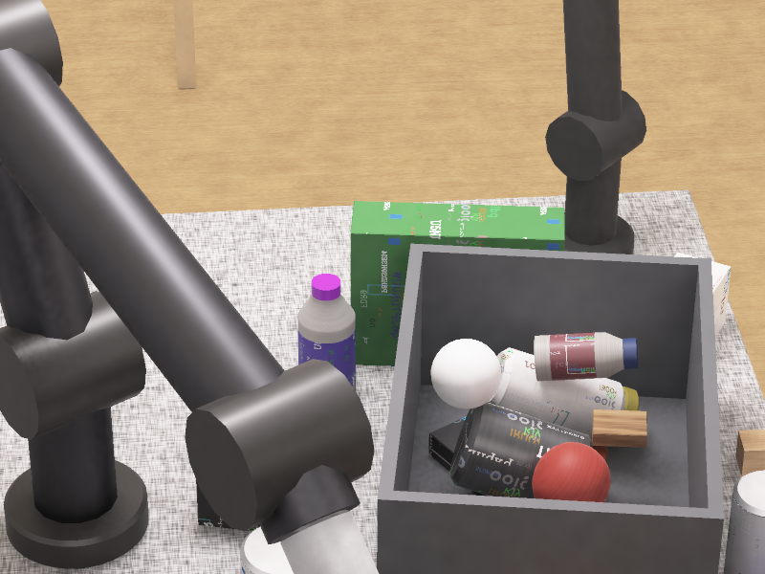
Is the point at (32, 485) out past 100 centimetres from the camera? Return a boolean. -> true
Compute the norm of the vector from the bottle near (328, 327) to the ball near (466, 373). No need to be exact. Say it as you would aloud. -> twenty-two centimetres
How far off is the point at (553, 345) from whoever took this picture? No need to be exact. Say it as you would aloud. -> two hundred thirty-eight centimetres
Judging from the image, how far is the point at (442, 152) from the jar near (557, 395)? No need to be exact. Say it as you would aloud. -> two hundred four centimetres
